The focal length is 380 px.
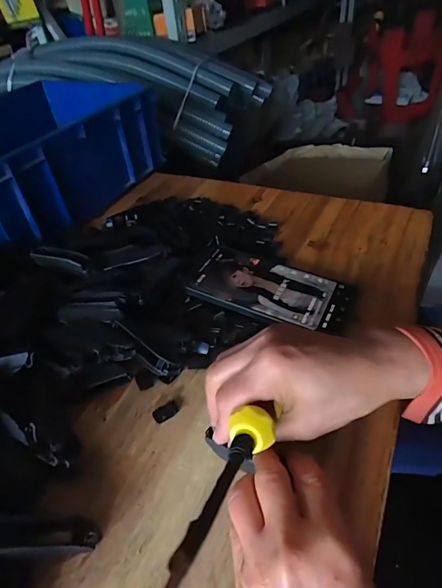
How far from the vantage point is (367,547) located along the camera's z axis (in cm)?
22.7

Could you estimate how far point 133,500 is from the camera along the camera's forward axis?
0.859 feet

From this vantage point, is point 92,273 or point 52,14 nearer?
point 92,273

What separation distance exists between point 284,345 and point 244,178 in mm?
909

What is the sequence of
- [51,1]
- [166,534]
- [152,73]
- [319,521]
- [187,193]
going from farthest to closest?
[51,1] > [152,73] > [187,193] > [166,534] > [319,521]

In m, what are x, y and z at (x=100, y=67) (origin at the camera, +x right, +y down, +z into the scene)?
(-0.252, -0.476, 0.795)

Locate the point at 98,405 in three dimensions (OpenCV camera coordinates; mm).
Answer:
(-102, 93, 316)

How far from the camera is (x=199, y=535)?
155 mm

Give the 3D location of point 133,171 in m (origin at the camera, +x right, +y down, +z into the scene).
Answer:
(-0.143, -0.201, 0.621)

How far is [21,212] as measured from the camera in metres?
0.457

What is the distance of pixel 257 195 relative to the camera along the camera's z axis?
1.849 feet

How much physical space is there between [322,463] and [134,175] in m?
0.526

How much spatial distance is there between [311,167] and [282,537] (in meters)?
1.103

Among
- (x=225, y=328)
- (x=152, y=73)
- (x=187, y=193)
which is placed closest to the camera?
(x=225, y=328)

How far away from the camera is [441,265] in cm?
83.2

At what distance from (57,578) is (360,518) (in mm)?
191

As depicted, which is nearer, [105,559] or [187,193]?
[105,559]

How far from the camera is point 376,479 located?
0.834 ft

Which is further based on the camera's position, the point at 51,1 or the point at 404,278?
the point at 51,1

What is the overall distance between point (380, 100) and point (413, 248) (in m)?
2.174

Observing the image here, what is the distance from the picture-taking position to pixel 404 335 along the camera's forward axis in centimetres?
24.9

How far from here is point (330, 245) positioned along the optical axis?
45.4cm

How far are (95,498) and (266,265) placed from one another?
0.855ft
